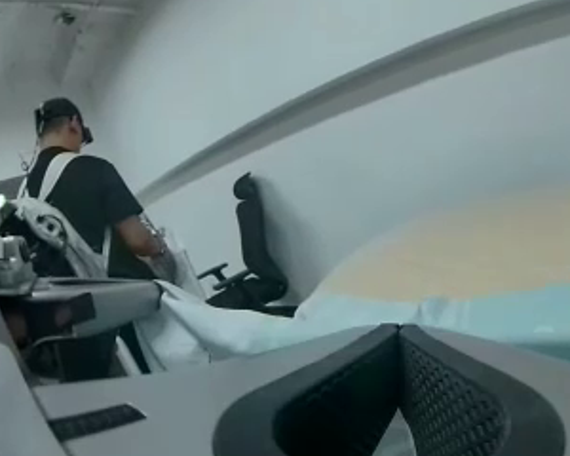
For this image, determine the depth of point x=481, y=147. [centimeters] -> 106.2 cm
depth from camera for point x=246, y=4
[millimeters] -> 1489 mm
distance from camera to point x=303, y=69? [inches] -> 54.7 in
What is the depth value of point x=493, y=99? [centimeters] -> 94.9 cm
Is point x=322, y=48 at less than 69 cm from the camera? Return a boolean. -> false
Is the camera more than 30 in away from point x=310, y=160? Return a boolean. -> true
